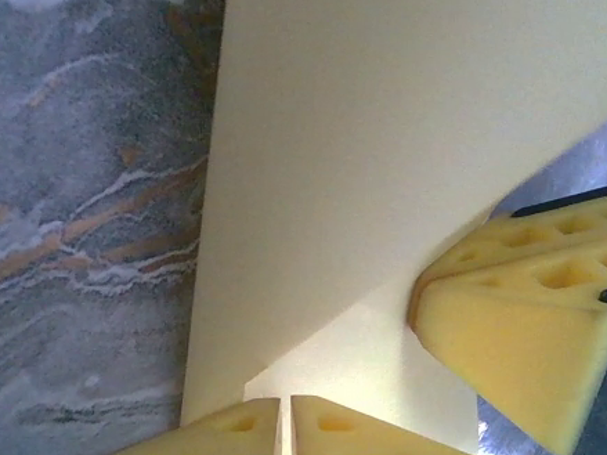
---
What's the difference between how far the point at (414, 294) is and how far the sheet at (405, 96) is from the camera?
2.7 centimeters
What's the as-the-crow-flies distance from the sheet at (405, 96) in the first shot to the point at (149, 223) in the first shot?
5.1 centimeters
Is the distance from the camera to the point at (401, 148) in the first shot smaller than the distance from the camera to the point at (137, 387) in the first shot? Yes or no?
No
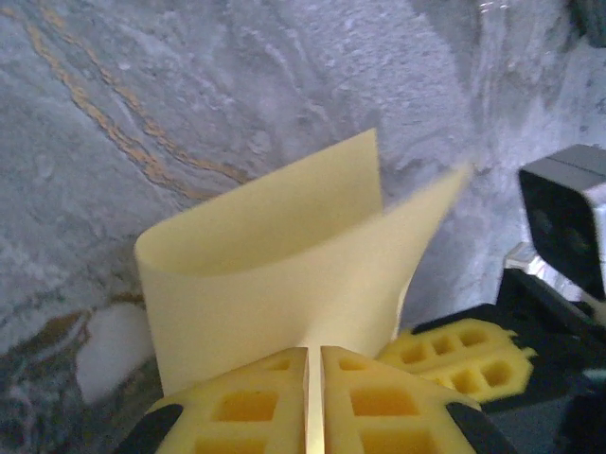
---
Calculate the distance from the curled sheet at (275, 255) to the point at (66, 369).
5.1 centimeters
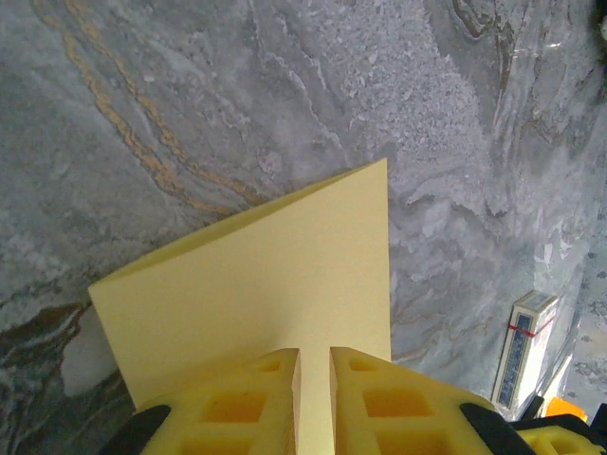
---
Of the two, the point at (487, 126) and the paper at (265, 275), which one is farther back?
The point at (487, 126)
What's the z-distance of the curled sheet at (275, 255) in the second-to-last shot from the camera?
9.9 centimeters
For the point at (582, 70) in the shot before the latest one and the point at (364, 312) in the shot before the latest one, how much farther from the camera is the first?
28.1 centimeters
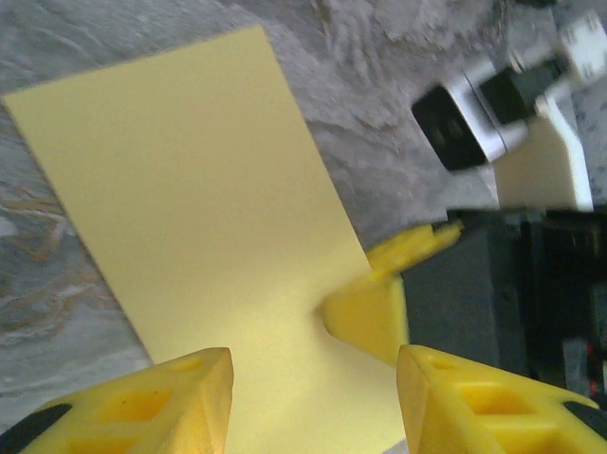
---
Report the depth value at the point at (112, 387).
6.9 centimeters
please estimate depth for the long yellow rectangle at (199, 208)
15.4 centimeters
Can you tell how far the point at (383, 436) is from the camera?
17.5 centimeters
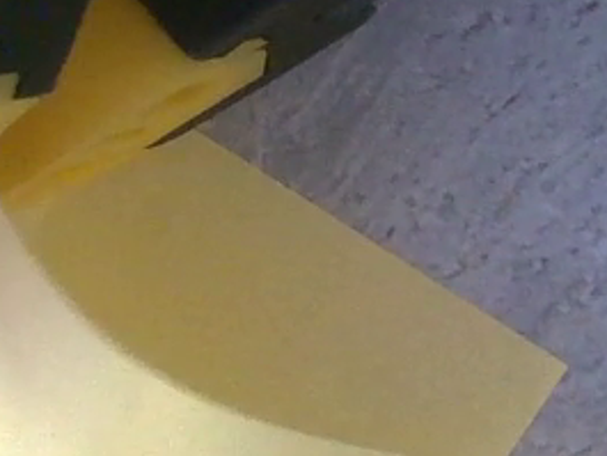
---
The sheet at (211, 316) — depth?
12.8 centimeters
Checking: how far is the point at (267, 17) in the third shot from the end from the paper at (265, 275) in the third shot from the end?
6.2 centimeters
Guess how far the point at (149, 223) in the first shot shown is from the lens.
6.8 centimeters
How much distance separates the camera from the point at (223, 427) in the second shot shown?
5.8 centimeters
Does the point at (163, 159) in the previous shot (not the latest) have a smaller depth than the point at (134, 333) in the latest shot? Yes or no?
No
